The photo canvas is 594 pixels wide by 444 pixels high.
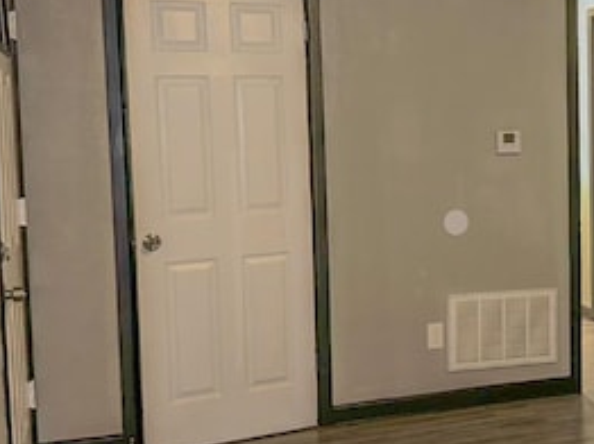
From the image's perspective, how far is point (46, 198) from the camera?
14.1 feet

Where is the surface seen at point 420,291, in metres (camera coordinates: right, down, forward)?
(0.60, 0.33, 4.69)

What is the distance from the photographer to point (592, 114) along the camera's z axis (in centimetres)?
648

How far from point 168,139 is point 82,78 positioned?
43 centimetres

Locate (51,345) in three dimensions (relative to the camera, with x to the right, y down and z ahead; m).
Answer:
(-1.01, 0.51, 4.35)

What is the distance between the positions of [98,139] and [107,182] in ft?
0.61

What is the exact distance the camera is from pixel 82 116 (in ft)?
14.1

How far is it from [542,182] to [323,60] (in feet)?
4.16

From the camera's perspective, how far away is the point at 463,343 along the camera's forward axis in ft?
15.6

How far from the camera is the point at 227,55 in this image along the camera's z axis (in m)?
4.40

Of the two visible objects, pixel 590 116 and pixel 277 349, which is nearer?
pixel 277 349

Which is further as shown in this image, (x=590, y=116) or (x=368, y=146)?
(x=590, y=116)

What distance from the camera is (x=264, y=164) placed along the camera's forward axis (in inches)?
177

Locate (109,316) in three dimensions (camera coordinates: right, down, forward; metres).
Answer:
(-0.78, 0.40, 4.38)

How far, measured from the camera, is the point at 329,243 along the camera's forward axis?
15.0ft

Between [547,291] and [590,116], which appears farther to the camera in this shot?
[590,116]

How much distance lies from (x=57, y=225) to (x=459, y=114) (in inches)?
73.6

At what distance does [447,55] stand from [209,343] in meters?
1.73

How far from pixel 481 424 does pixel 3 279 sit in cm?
226

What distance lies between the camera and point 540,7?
4.68 m

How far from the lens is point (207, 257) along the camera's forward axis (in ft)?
14.7
